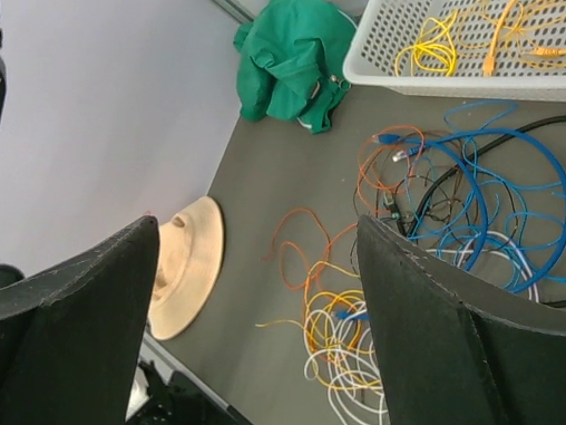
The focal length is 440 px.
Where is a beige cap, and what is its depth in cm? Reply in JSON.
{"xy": [193, 239], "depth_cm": 82.8}
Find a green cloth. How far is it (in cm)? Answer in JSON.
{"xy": [294, 45], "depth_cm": 71.6}
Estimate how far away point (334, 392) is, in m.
0.55
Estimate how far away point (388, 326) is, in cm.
11.2
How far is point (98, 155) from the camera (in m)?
0.86
